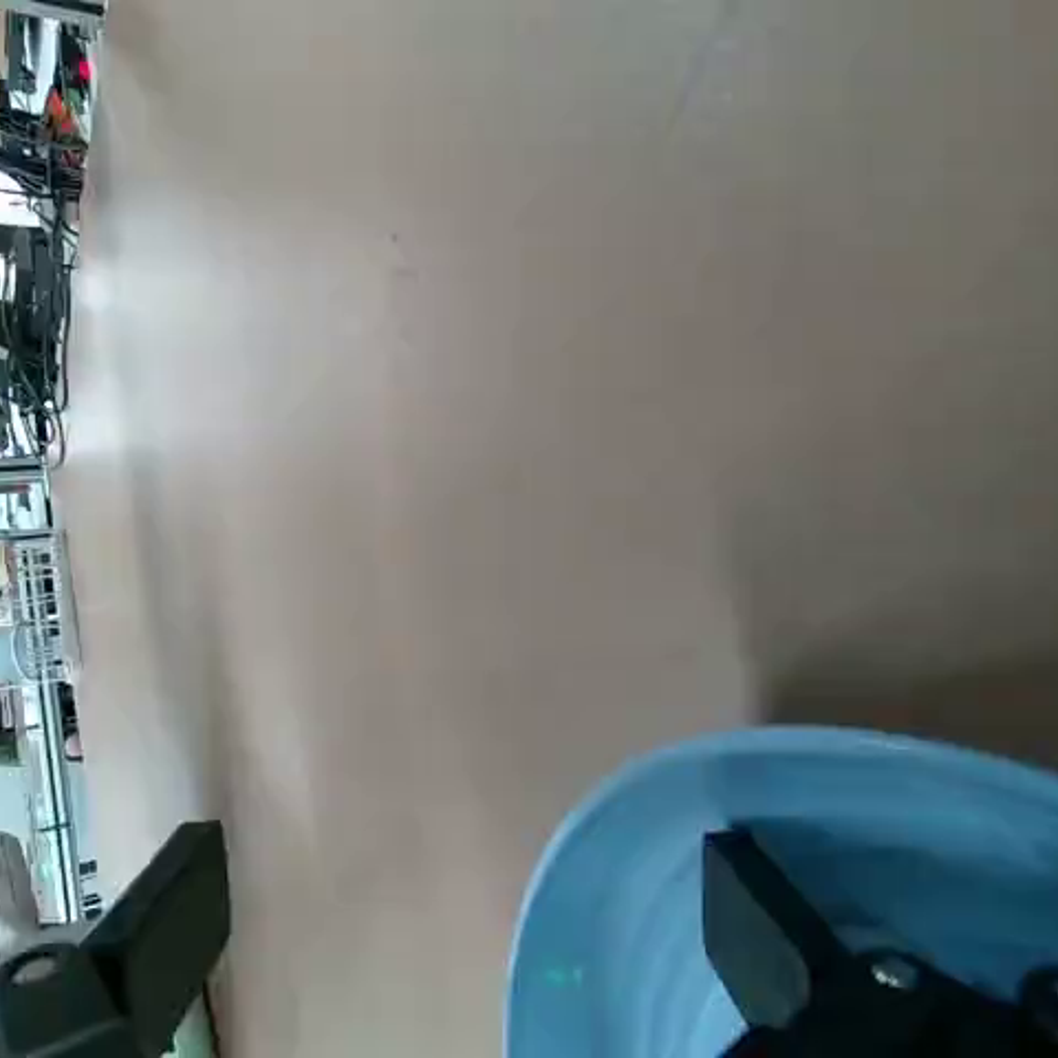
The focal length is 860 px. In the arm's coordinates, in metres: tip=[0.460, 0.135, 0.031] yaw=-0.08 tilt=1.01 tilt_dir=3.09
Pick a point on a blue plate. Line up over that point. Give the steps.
Blue plate: at (973, 860)
Spot straight below the gripper: (636, 783)
Gap right in the picture: about 0.072 m
Gap up in the picture: about 0.017 m (as if seen from straight overhead; perspective puts the point's pixel below the landing spot)
Picture right, in the arm's axes = (cos(yaw), sin(yaw)) = (cos(-0.08), sin(-0.08)) = (0.997, -0.080)
Picture up, in the arm's axes = (-sin(yaw), cos(yaw)) = (0.080, 0.997)
Move = gap right * picture right + gap up * picture up = 0.072 * (0.997, -0.080) + 0.017 * (0.080, 0.997) = (0.073, 0.011) m
Target = tip + move = (0.460, 0.135) + (0.073, 0.011) = (0.533, 0.146) m
Length of the move = sqrt(0.073^2 + 0.011^2) = 0.074 m
Lined up before moving (within 0.02 m)? 0.074 >= 0.02, so no
